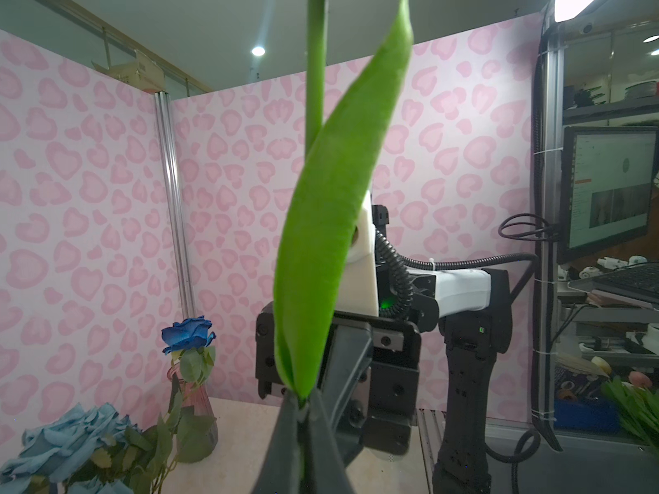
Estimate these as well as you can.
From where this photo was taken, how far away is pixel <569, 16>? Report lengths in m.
Roughly 0.558 m.
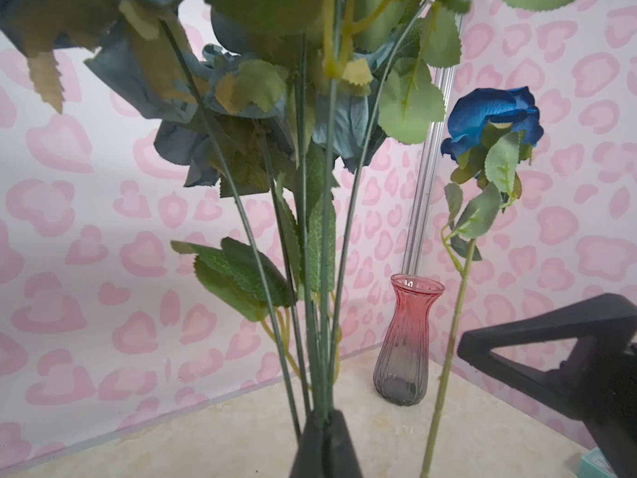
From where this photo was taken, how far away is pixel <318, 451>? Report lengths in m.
Roughly 0.072 m.
